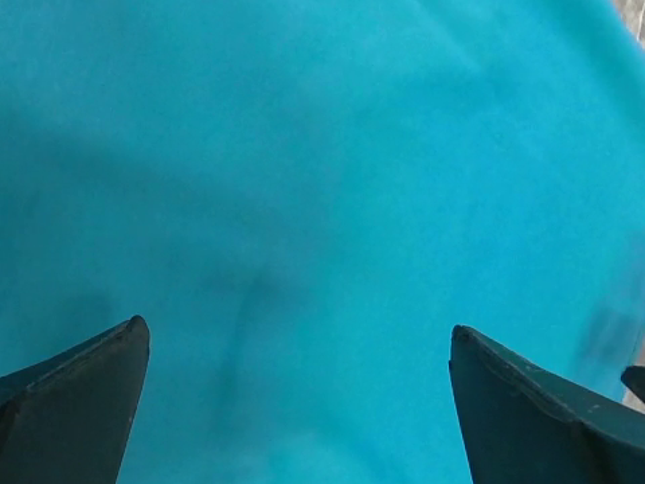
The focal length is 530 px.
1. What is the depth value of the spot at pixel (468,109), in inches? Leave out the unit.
11.0
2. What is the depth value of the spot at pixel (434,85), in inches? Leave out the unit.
10.3
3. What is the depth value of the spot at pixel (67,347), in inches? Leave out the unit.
7.1
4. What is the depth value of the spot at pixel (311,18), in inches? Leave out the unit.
8.4
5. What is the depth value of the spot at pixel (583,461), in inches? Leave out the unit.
2.9
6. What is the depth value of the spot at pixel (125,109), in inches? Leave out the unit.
7.0
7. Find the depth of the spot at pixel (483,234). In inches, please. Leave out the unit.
12.1
